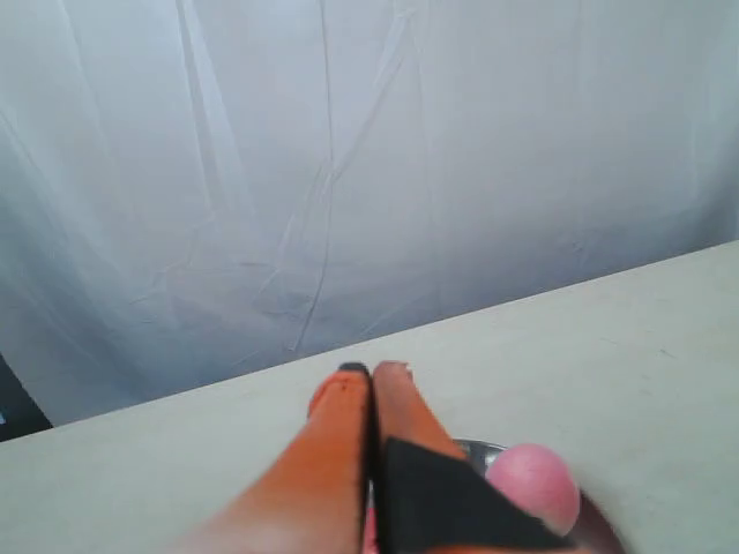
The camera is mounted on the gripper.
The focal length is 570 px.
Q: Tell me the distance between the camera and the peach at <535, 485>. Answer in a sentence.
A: The peach at <535, 485> appears at a camera distance of 451 millimeters.
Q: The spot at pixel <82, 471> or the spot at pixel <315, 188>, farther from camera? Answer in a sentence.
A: Between the spot at pixel <82, 471> and the spot at pixel <315, 188>, the greater distance from the camera belongs to the spot at pixel <315, 188>.
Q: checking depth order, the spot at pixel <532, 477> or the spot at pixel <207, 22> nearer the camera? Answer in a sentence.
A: Looking at the spot at pixel <532, 477> and the spot at pixel <207, 22>, the camera sits closer to the spot at pixel <532, 477>.
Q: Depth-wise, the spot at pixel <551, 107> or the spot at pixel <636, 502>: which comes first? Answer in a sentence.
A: Out of the spot at pixel <551, 107> and the spot at pixel <636, 502>, closest to the camera is the spot at pixel <636, 502>.
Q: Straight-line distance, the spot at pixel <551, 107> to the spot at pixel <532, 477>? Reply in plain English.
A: Straight-line distance, the spot at pixel <551, 107> to the spot at pixel <532, 477>: 590 millimeters.
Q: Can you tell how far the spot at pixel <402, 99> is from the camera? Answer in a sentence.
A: The spot at pixel <402, 99> has a depth from the camera of 794 millimeters.
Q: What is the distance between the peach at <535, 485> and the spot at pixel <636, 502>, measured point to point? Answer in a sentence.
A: The actual distance between the peach at <535, 485> and the spot at pixel <636, 502> is close to 127 millimeters.
